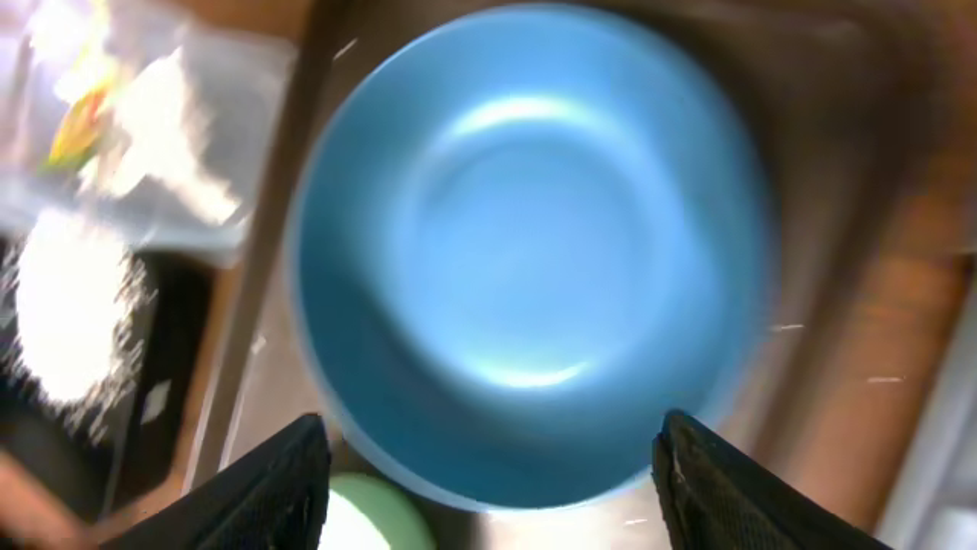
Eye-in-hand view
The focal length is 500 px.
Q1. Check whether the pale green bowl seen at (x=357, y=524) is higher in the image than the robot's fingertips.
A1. No.

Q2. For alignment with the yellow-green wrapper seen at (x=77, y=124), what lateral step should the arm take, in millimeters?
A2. Probably 272 millimeters left.

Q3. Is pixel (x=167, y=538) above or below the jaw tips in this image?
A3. Pixel (x=167, y=538) appears below the jaw tips in the image.

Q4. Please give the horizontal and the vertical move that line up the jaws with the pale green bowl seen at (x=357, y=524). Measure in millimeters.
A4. Jog 59 millimeters left and 131 millimeters down.

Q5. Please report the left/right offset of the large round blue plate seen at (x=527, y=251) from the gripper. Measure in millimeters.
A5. Around 20 millimeters right.

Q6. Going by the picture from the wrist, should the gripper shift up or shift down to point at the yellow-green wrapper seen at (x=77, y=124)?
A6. Up, as the camera sees it.

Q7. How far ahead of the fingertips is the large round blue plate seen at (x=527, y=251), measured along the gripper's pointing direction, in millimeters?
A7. 150 millimeters or so.

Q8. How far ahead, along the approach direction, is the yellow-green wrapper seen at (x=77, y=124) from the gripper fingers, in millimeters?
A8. The yellow-green wrapper seen at (x=77, y=124) is 263 millimeters ahead.

